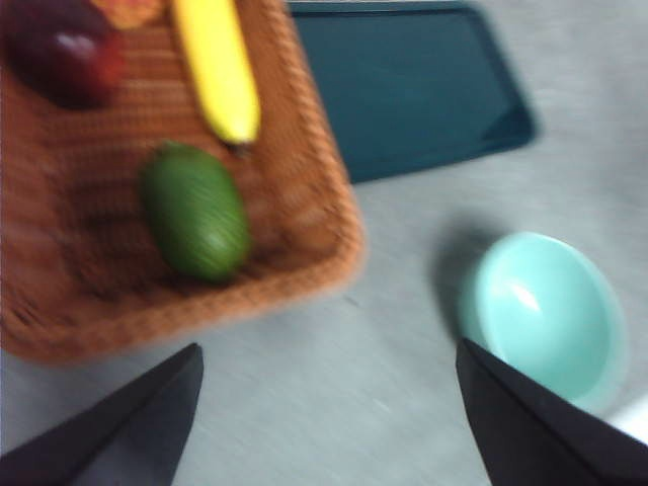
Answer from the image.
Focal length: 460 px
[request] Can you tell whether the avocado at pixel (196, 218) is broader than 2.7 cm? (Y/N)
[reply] Y
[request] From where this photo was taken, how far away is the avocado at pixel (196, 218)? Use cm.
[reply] 25.3 cm or so.
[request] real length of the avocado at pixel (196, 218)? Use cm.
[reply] About 8.7 cm.
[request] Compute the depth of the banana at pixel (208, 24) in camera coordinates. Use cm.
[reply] Around 30.5 cm.
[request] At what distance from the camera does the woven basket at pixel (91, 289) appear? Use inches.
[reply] 10.7 in from the camera.
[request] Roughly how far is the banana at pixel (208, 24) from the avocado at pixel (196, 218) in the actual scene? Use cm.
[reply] Close to 14.0 cm.
